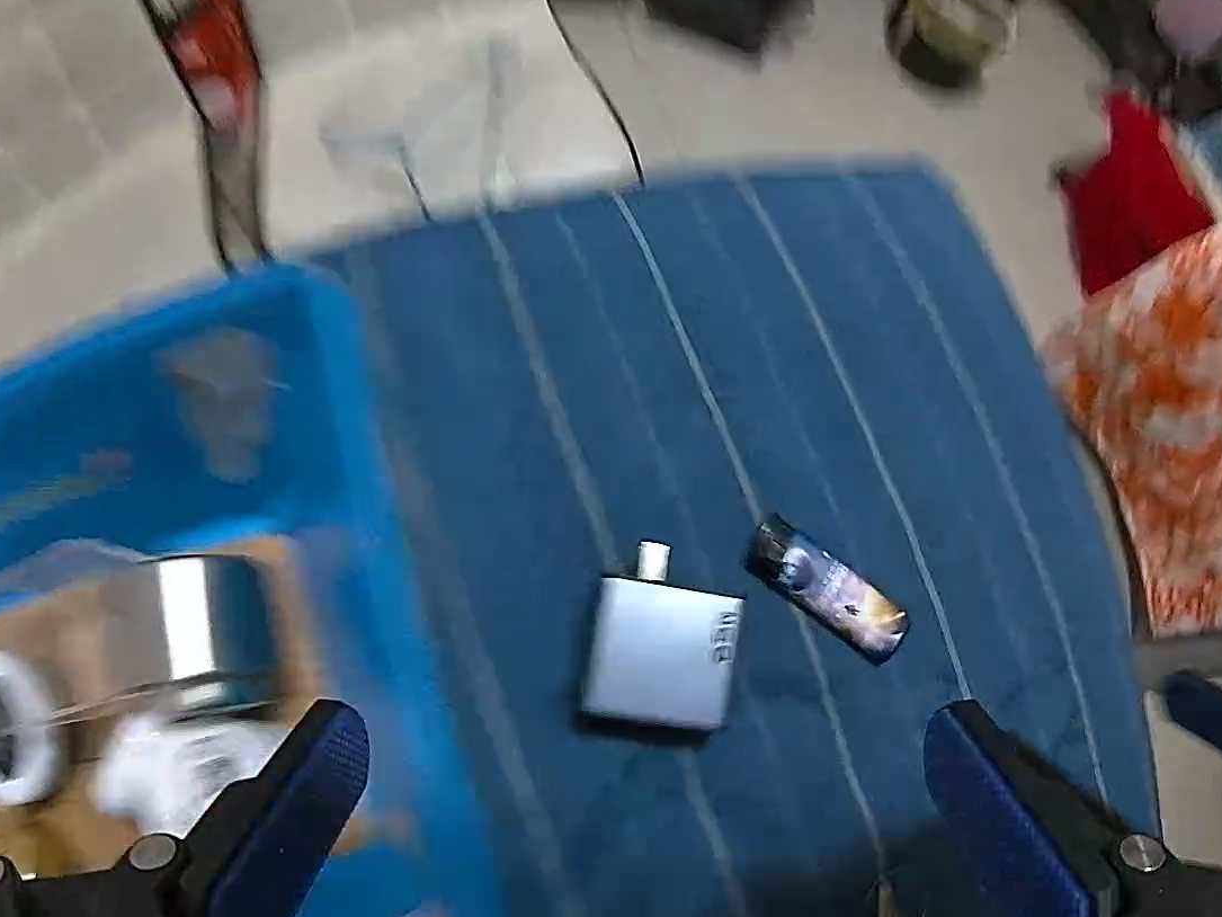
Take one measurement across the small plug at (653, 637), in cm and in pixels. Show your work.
True size: about 5.5 cm
Edge pixels: (593, 627), (737, 651)
Apparent size = sqrt((737 - 593)^2 + (651 - 627)^2) = 146 px
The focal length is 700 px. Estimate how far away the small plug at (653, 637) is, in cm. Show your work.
Distance from the camera = focal length * true size / apparent size = 700 * 5.5 / 146 = 26.4 cm
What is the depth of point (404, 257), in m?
0.305
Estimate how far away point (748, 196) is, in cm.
33.6
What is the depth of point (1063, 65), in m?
1.513
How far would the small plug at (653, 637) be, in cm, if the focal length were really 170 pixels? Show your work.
Distance from the camera = focal length * true size / apparent size = 170 * 5.5 / 146 = 6.4 cm
